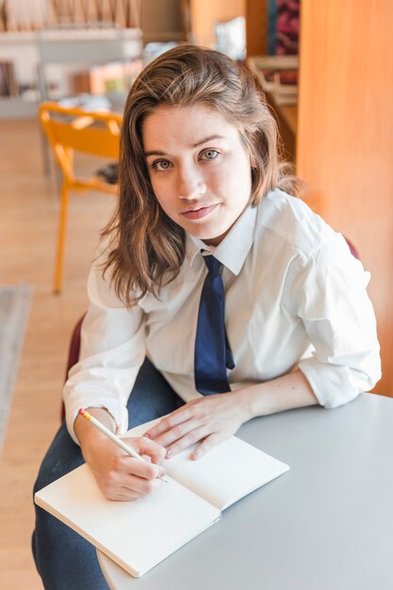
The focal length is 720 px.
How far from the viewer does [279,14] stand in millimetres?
2582

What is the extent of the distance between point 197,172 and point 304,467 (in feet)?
1.55

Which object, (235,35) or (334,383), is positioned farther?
(235,35)

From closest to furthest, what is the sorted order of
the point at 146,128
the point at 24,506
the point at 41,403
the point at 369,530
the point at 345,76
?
the point at 369,530 → the point at 146,128 → the point at 345,76 → the point at 24,506 → the point at 41,403

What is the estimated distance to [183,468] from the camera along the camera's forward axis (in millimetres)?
1038

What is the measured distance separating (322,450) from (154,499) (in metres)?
0.26

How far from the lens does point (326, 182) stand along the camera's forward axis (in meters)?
1.73

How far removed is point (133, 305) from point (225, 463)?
390mm

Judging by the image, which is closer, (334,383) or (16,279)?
(334,383)

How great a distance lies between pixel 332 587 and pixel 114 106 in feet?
13.3

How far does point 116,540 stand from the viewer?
0.90 meters

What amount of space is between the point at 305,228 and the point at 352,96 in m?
0.51

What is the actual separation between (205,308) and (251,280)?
0.32 ft

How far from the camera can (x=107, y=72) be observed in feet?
16.4

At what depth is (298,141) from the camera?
1753 millimetres

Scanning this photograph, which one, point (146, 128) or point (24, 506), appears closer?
point (146, 128)

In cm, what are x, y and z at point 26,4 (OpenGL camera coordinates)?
(-145, 248, -615)

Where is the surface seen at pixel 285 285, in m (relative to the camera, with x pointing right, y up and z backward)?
(0.15, 0.02, -1.21)

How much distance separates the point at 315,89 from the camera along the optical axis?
5.50ft

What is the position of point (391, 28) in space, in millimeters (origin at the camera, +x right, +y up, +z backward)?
(377, 514, -1393)

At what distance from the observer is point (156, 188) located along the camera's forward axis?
1.17m

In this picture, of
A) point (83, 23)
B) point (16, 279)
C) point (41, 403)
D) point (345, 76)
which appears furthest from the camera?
point (83, 23)

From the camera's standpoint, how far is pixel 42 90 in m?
4.46
